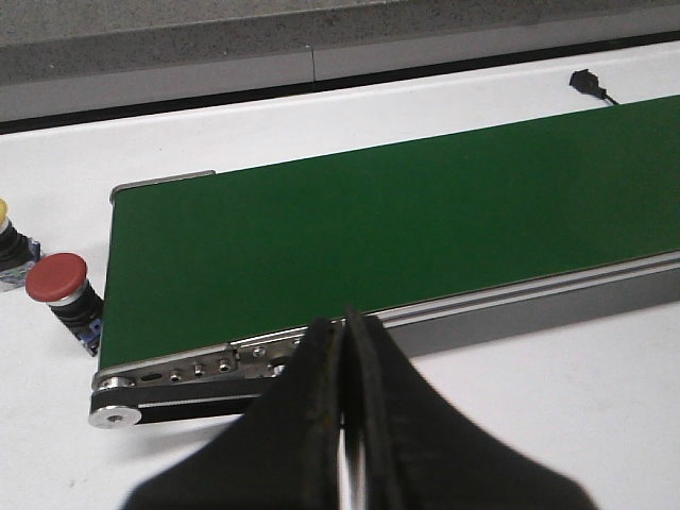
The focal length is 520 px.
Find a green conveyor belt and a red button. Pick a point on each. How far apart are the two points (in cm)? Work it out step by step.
Green conveyor belt: pixel (232, 255), depth: about 35.5 cm
Red button: pixel (60, 273), depth: about 34.3 cm
Difference in the image plane: about 11.0 cm
Depth difference = 35.5 - 34.3 = 1.2 cm
Straight-line distance = sqrt(difference in the image plane^2 + depth difference^2) = sqrt(11.0^2 + 1.2^2) = 11.1 cm
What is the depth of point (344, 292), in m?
0.331
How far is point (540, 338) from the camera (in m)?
0.382
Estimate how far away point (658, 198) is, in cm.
37.3
